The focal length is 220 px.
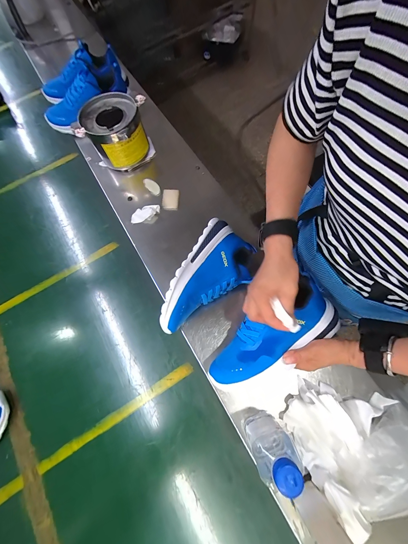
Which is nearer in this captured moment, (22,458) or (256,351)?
(256,351)

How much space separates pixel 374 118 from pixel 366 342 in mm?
300

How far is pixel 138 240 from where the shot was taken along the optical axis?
0.540m

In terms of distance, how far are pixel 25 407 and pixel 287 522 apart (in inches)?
20.90

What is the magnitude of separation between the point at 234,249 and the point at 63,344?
16.97 inches

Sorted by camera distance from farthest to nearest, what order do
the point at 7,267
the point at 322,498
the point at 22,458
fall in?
the point at 7,267 > the point at 22,458 > the point at 322,498

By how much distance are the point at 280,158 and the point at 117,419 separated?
1.809ft

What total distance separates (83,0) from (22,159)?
895 mm

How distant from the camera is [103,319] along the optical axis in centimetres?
51.4

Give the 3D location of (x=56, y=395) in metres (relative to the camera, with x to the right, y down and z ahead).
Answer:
(-0.304, 0.255, 0.462)

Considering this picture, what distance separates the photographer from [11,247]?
57.8 centimetres

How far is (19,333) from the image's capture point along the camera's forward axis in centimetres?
51.6

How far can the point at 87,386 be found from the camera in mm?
467

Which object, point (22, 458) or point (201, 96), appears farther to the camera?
point (201, 96)

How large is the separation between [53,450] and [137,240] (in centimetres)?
45.2

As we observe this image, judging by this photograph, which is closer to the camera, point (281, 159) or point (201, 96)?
point (281, 159)

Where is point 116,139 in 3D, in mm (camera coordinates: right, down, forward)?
(-200, -304, 514)

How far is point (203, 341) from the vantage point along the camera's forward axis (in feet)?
1.507

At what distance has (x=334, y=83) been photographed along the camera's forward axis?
216 millimetres

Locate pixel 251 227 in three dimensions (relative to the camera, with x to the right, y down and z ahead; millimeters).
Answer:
(268, -253, 1276)

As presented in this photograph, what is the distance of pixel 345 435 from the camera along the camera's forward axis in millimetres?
365

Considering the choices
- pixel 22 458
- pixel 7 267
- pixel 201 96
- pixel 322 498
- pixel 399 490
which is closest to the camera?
pixel 399 490

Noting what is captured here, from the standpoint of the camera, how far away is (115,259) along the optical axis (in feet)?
1.845
